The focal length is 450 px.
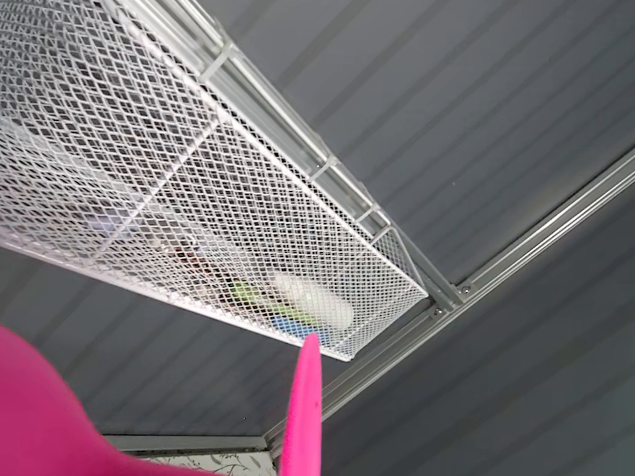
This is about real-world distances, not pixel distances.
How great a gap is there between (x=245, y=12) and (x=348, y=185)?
195 mm

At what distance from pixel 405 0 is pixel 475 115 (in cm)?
18.4

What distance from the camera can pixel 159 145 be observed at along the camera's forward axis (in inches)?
7.69

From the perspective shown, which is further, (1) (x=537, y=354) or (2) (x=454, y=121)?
(1) (x=537, y=354)

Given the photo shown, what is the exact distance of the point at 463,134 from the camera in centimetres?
52.0

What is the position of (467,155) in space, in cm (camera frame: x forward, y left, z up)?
(55.3, -17.4, 9.1)

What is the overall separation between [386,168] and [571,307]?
459 millimetres

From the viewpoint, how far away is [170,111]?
183 millimetres

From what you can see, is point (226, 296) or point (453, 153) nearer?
point (226, 296)

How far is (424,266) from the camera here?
26.34 inches

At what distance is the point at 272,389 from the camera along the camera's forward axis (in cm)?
77.3

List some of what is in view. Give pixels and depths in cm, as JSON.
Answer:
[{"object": "pink foot disc", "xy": [303, 411], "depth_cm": 9.8}]

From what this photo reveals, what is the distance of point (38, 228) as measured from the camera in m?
0.190

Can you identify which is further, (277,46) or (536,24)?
(536,24)

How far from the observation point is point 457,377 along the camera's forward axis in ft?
2.643

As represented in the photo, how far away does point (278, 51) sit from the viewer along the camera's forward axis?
33.7 cm

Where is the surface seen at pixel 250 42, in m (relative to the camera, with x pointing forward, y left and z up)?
(0.321, 0.049, 0.130)

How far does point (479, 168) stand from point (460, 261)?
215 millimetres
